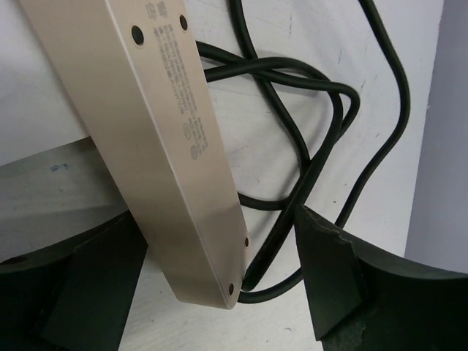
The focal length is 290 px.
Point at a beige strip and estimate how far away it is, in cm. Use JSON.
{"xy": [172, 139], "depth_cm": 10.0}
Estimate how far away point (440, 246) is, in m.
0.412
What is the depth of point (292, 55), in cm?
20.3
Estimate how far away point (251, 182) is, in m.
0.199
